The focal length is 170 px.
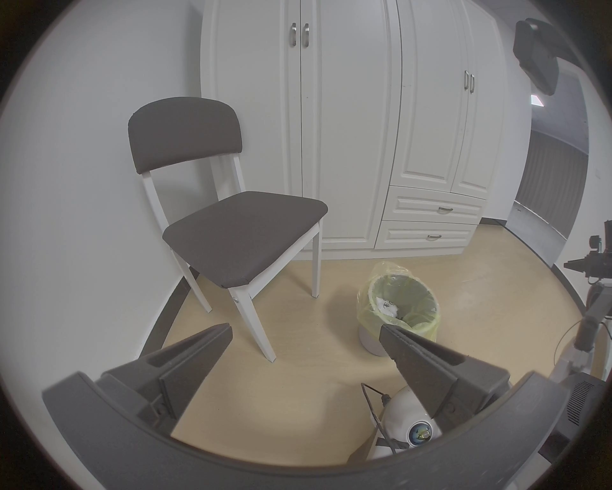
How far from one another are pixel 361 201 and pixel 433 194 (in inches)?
15.81

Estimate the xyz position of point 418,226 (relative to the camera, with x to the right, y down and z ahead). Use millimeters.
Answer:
(632, -111, 805)

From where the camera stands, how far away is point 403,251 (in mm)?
924

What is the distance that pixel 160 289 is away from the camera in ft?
1.777

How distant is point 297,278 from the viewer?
0.825 m

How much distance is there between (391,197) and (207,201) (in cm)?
100.0

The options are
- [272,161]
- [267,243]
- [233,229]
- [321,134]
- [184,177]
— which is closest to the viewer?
[267,243]

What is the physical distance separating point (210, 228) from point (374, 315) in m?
0.475

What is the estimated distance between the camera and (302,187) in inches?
27.18

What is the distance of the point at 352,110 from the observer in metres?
0.506

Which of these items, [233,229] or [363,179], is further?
[363,179]

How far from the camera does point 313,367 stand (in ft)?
1.584

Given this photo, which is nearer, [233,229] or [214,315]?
[233,229]

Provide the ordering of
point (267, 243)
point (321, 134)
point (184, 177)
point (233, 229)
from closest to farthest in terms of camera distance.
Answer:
point (267, 243)
point (233, 229)
point (321, 134)
point (184, 177)

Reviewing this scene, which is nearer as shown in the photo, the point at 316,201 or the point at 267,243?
the point at 267,243

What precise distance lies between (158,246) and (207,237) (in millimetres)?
436

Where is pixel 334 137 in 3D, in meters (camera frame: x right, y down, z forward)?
(0.115, -0.426, 0.569)

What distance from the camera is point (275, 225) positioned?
15.11 inches

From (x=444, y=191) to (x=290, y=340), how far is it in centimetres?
102.3

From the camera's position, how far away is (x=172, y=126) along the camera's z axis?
0.312 m

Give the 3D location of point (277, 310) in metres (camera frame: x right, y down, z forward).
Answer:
(-0.120, 0.276, 0.672)

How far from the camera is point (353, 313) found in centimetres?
66.0

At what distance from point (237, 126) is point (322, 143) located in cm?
33.3
